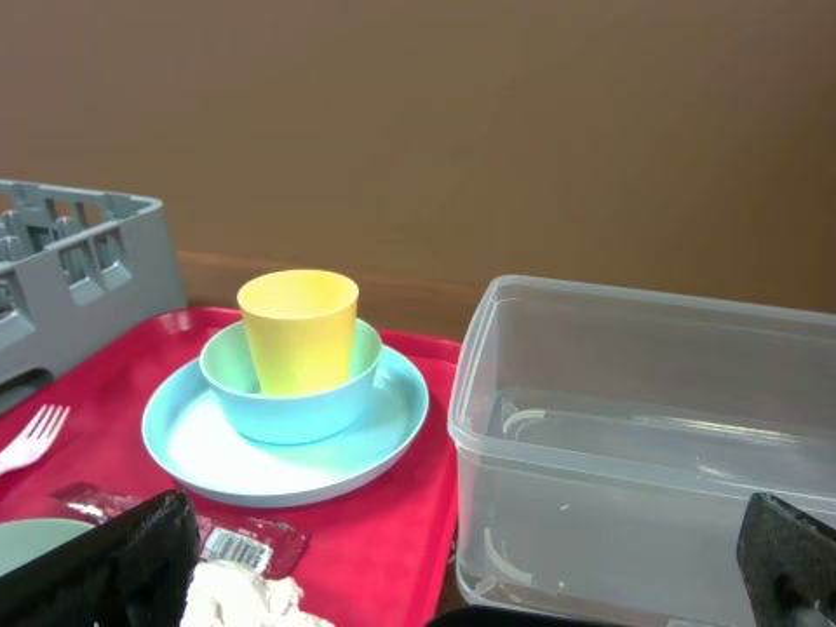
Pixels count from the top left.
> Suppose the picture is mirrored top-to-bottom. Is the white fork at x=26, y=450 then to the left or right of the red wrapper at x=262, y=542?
Left.
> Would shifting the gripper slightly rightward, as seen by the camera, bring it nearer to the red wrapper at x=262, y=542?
No.
